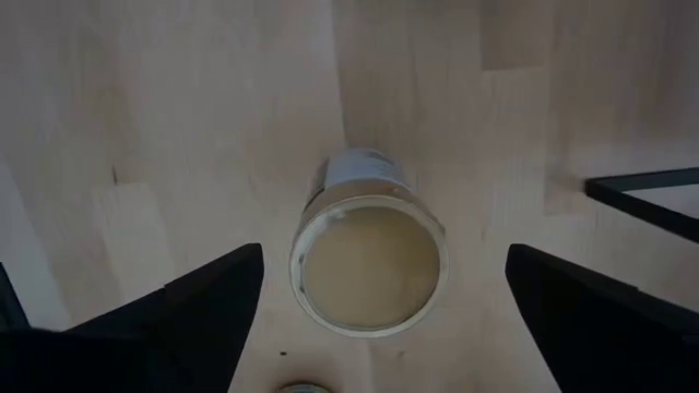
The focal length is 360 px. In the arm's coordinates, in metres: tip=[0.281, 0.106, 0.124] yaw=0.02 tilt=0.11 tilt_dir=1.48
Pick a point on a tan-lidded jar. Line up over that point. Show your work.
Tan-lidded jar: at (369, 262)
Where the gripper would land: (382, 241)
Error right in the picture: about -0.004 m
Error up in the picture: about -0.009 m
Picture right, in the arm's axes = (cos(yaw), sin(yaw)) = (cos(0.02), sin(0.02)) = (1.000, 0.020)
Picture up, in the arm's axes = (-sin(yaw), cos(yaw)) = (-0.020, 1.000)
Move = error right * picture right + error up * picture up = -0.004 * (1.000, 0.020) + (-0.009) * (-0.020, 1.000) = (-0.004, -0.009) m
Goal = tip + move = (0.281, 0.106) + (-0.004, -0.009) = (0.277, 0.097) m
Distance to move = sqrt((-0.004)^2 + (-0.009)^2) = 0.010 m
Already lined up (within 0.02 m)? 0.010 < 0.02, so yes
